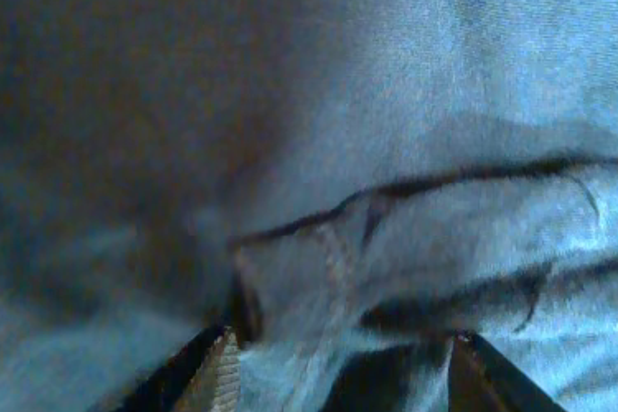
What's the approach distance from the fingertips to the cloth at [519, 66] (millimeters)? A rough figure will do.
Counting only the direction the gripper points, the cloth is ahead of the jaw tips by 22 mm.
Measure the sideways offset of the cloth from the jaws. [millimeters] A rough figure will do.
To be in line with the cloth, the fingertips should slide 31 mm right.
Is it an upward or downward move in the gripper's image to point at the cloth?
As shown by the wrist cam, the gripper reaches the cloth in aim by moving up.
